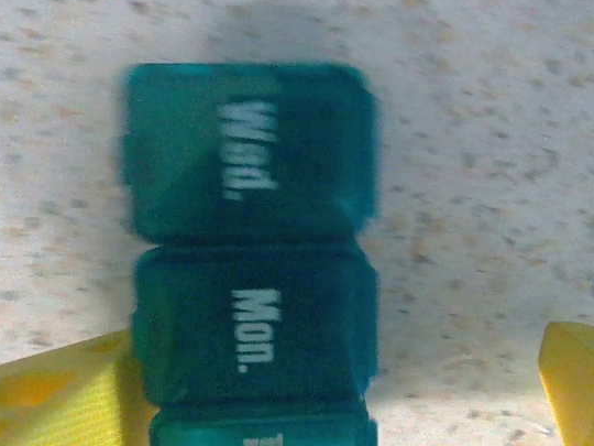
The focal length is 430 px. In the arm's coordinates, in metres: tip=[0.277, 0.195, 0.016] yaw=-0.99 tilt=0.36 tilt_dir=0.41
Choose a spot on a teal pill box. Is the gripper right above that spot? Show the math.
Teal pill box: pixel (250, 237)
Where the gripper would land: (356, 346)
Error right in the image ≈ -0.018 m
Error up in the image ≈ 0.029 m
Image right, in the arm's axes = (cos(yaw), sin(yaw)) = (cos(-0.99), sin(-0.99)) = (0.549, -0.836)
Image up, in the arm's axes = (-sin(yaw), cos(yaw)) = (0.836, 0.549)
Move = error right · image right + error up · image up = -0.018 · (0.549, -0.836) + 0.029 · (0.836, 0.549) = (0.014, 0.031) m
Target = tip + move = (0.277, 0.195) + (0.014, 0.031) = (0.291, 0.226) m
Distance to move = √(0.014² + 0.031²) = 0.034 m
Lined up (within 0.02 m)? 0.034 ≥ 0.02, so no
